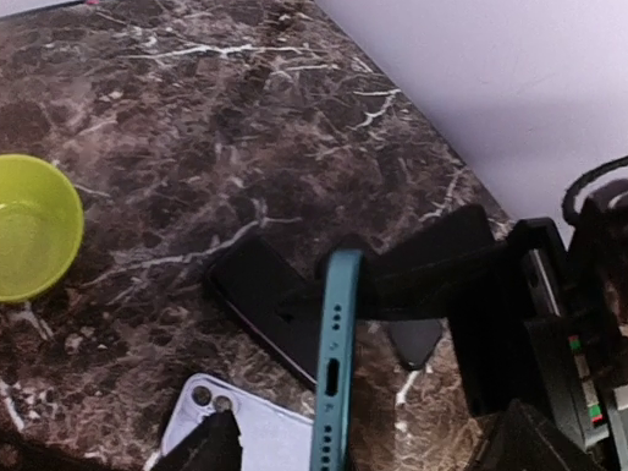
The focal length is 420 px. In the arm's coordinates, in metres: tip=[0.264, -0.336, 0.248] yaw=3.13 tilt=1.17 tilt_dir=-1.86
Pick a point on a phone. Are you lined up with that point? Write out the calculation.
Phone: at (273, 432)
Where the gripper would land if lowered straight down: (194, 460)
Gap right in the image ≈ 0.060 m
Gap up in the image ≈ 0.032 m
Image right, in the arm's axes = (cos(yaw), sin(yaw)) = (cos(3.13), sin(3.13)) = (-1.000, 0.012)
Image up, in the arm's axes = (-sin(yaw), cos(yaw)) = (-0.012, -1.000)
Move = gap right × image right + gap up × image up = 0.060 × (-1.000, 0.012) + 0.032 × (-0.012, -1.000) = (-0.060, -0.031) m
Goal = tip + move = (0.264, -0.336) + (-0.060, -0.031) = (0.204, -0.367) m
Distance to move = √((-0.060)² + (-0.031)²) = 0.068 m
Lined up (within 0.02 m)? 0.068 ≥ 0.02, so no
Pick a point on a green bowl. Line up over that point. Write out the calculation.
Green bowl: at (32, 206)
Where the gripper would land if lowered straight down: (194, 460)
Gap right in the image ≈ -0.172 m
Gap up in the image ≈ 0.149 m
Image right, in the arm's axes = (cos(yaw), sin(yaw)) = (cos(3.13), sin(3.13)) = (-1.000, 0.012)
Image up, in the arm's axes = (-sin(yaw), cos(yaw)) = (-0.012, -1.000)
Move = gap right × image right + gap up × image up = -0.172 × (-1.000, 0.012) + 0.149 × (-0.012, -1.000) = (0.170, -0.151) m
Goal = tip + move = (0.264, -0.336) + (0.170, -0.151) = (0.434, -0.487) m
Distance to move = √(0.170² + (-0.151)²) = 0.227 m
Lined up before the move (within 0.02 m)? 0.227 ≥ 0.02, so no
